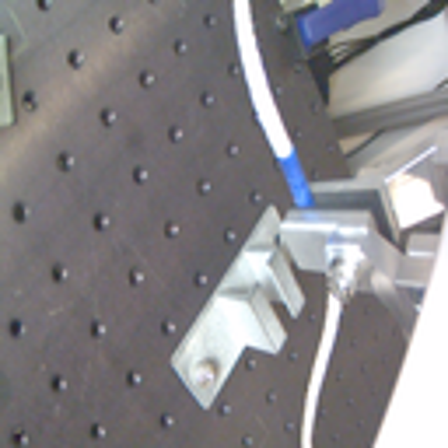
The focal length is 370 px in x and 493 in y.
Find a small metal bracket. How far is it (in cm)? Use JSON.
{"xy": [239, 316], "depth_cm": 17.7}
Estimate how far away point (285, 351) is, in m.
0.21
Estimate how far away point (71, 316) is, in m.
0.14
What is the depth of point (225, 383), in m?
0.19
